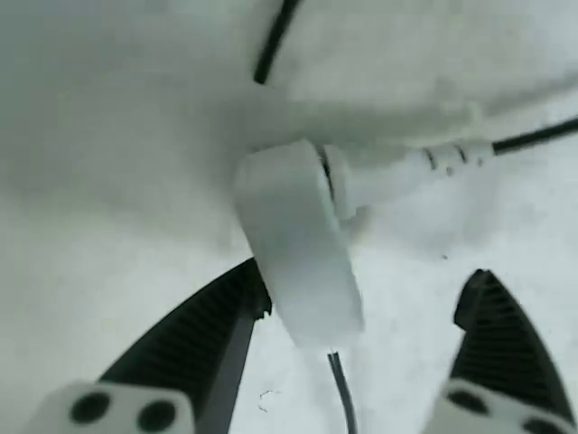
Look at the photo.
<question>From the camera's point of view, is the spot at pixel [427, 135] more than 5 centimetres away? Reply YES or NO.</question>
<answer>YES.</answer>
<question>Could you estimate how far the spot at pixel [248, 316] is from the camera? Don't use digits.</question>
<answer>Eleven centimetres.</answer>
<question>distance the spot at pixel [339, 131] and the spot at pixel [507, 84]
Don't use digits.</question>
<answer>Four centimetres.</answer>
